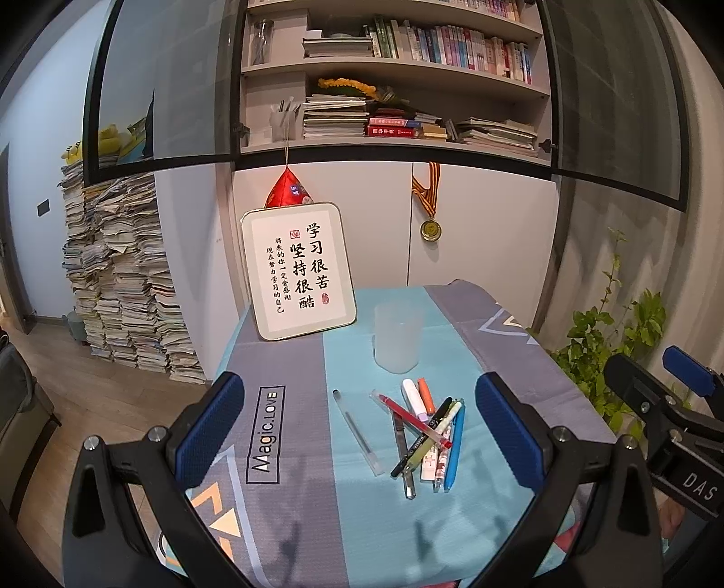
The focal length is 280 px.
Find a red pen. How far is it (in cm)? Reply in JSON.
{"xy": [411, 419], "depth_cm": 30.9}
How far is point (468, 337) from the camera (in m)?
0.50
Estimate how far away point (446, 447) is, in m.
0.26
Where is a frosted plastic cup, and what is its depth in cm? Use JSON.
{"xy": [390, 335], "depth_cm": 38.9}
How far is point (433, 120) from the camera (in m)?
0.80
